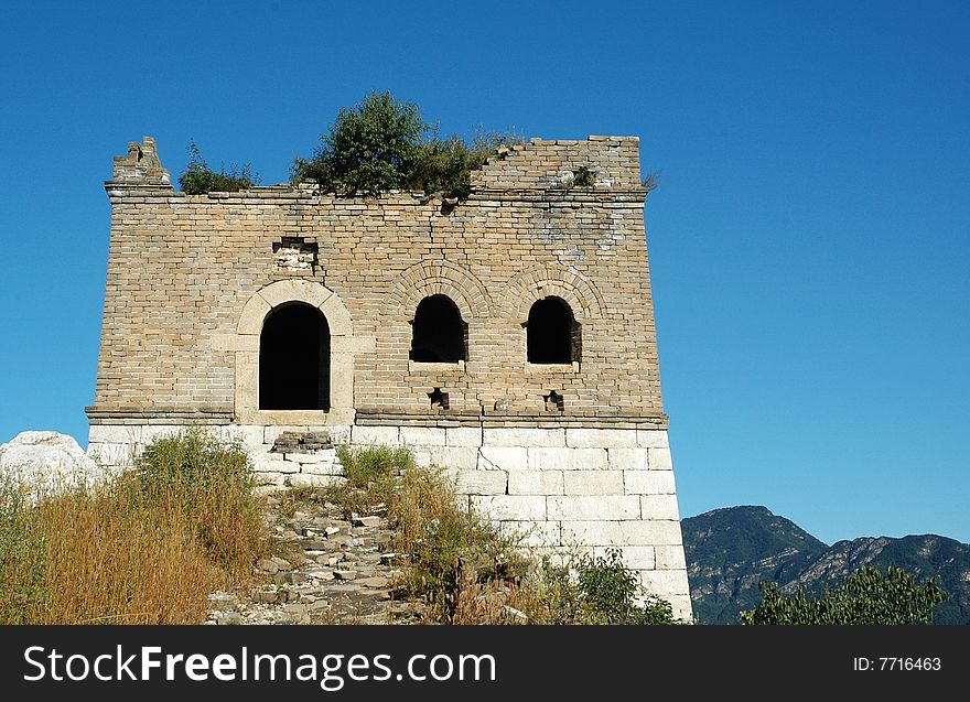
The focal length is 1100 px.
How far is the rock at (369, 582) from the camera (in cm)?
1132.8
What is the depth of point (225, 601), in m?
10.332
